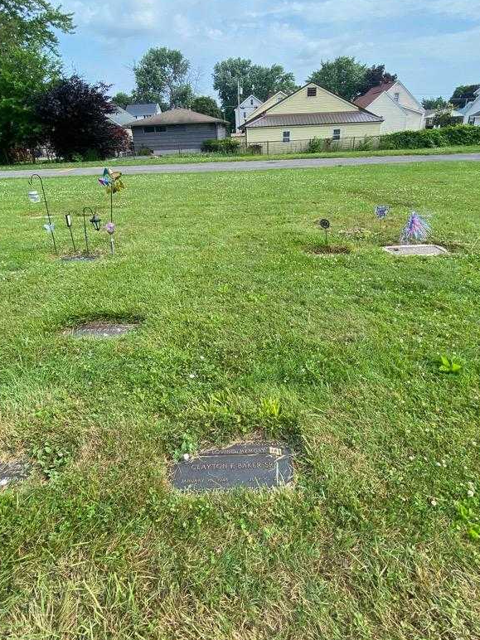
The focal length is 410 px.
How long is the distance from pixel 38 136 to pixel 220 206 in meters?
21.3

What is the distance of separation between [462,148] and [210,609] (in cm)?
2734

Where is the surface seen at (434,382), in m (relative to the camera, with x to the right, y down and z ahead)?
(1.13, 0.36, 2.38)

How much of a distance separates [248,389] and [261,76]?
75821 millimetres

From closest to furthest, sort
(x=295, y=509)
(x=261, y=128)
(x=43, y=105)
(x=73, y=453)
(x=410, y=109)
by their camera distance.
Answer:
(x=295, y=509) → (x=73, y=453) → (x=43, y=105) → (x=261, y=128) → (x=410, y=109)

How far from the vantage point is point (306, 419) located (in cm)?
214

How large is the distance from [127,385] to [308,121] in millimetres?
32617

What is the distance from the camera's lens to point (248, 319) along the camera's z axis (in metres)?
3.22

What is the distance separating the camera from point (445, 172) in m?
12.3

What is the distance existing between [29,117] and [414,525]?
92.6 ft

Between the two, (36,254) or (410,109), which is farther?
(410,109)

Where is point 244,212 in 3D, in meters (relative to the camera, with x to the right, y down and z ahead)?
(0.09, -2.01, 7.42)

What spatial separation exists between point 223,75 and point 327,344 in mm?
75259

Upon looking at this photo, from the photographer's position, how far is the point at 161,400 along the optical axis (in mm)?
2334

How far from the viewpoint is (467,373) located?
2442 millimetres

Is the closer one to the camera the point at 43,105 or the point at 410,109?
the point at 43,105

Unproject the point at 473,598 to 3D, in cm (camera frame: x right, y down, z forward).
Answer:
(76, 90, 137)

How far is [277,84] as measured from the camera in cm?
6714

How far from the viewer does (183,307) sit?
11.4 feet

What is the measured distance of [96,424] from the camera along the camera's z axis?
85.6 inches

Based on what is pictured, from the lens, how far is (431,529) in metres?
1.58

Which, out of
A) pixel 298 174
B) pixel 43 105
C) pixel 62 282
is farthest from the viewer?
pixel 43 105

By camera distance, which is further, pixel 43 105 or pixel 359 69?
pixel 359 69
